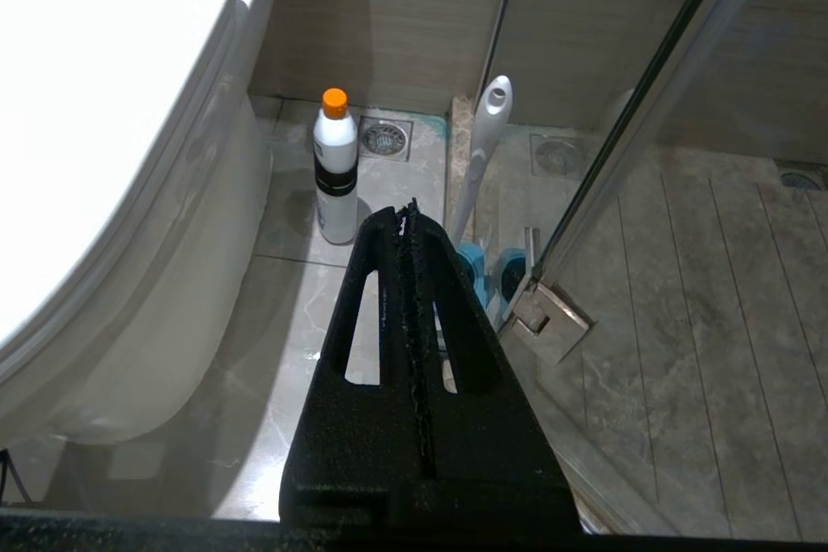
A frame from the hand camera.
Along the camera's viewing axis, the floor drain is 1031 mm out.
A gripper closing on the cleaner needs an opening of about 61 mm.
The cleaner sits 747 mm from the camera.
